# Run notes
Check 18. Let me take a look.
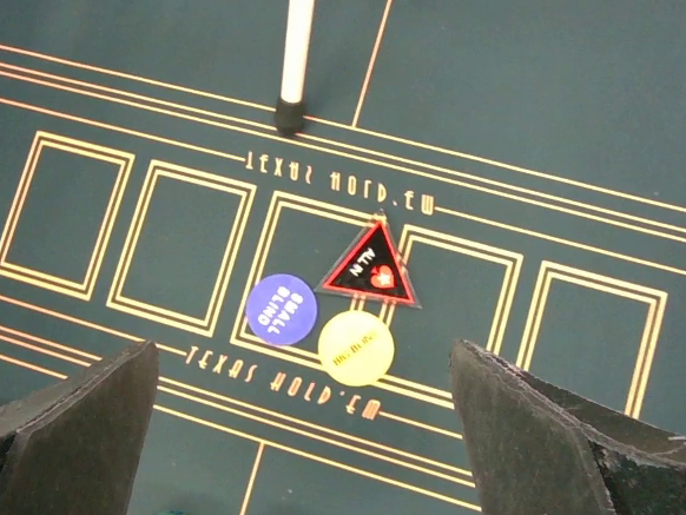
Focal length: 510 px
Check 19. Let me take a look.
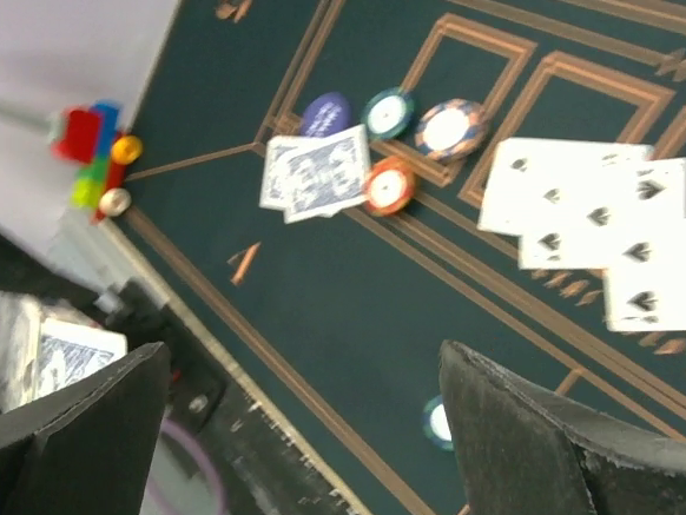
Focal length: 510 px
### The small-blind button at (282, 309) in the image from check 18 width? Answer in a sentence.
The estimated width of the small-blind button at (282, 309) in the image from check 18 is 48 mm.

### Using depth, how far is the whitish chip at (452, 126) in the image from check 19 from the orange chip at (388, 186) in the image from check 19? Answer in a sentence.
The direct distance between the whitish chip at (452, 126) in the image from check 19 and the orange chip at (388, 186) in the image from check 19 works out to 62 mm.

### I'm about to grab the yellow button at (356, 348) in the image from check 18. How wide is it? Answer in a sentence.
The breadth of the yellow button at (356, 348) in the image from check 18 is about 50 mm.

